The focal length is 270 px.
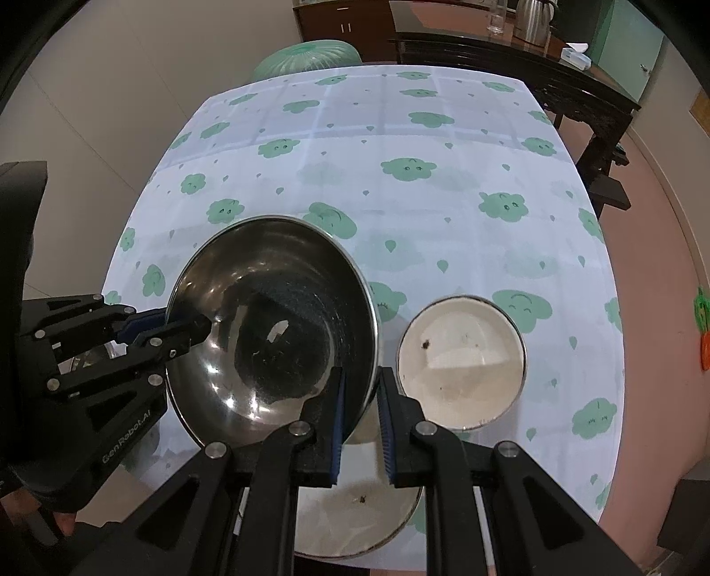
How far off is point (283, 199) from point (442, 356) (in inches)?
10.25

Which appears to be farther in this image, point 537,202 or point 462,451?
point 537,202

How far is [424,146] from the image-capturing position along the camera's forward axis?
31.6 cm

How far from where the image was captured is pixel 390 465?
6.8 centimetres

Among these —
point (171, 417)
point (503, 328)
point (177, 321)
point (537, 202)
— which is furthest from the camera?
point (537, 202)

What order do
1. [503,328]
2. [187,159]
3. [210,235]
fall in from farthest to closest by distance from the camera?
[187,159] → [210,235] → [503,328]

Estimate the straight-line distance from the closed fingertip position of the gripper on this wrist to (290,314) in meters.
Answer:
0.056

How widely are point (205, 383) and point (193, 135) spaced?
561 millimetres

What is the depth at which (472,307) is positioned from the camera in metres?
0.209

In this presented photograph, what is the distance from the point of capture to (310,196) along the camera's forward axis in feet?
1.021

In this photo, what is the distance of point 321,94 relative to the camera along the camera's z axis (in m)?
0.395

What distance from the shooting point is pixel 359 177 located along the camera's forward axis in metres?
0.311

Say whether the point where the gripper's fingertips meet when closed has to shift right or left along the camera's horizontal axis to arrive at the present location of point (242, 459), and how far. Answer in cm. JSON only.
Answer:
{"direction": "left", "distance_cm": 3.5}

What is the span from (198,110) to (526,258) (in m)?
0.770

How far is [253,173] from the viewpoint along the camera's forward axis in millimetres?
342

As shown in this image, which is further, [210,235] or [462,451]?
[210,235]

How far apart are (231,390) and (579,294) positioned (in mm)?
343

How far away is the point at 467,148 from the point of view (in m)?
0.308

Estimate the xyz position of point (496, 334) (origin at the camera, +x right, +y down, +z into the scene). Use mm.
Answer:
(123, 26, 219)

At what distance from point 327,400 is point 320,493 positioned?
183mm

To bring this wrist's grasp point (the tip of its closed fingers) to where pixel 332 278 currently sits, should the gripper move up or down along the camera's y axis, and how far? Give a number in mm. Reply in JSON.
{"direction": "up", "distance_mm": 50}

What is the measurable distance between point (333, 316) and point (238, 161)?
362 millimetres

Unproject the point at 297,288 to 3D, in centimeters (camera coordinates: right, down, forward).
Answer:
(-3.3, -0.9, 15.0)

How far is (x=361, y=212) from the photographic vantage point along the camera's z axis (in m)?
0.294

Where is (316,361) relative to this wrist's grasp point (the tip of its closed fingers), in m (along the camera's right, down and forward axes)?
(-0.024, -0.005, 0.022)

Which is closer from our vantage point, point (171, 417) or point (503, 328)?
point (503, 328)

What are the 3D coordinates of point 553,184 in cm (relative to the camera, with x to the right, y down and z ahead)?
(27.0, -16.7, 27.5)
